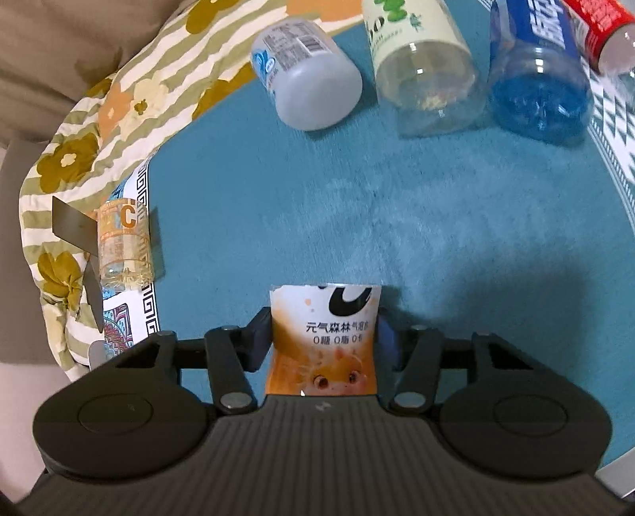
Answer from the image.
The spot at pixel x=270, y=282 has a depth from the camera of 20.6 centimetres.
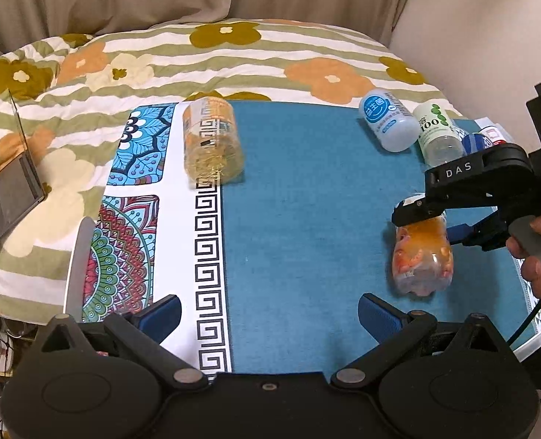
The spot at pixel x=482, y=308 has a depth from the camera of 23.6 centimetres.
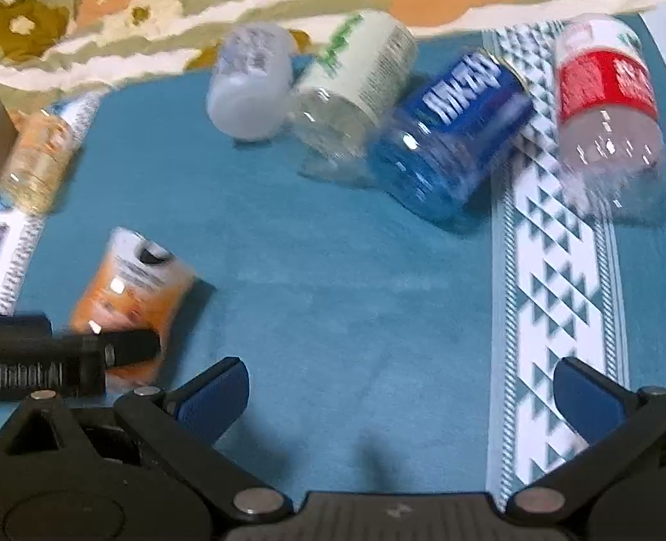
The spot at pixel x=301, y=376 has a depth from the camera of 25.8 centimetres.
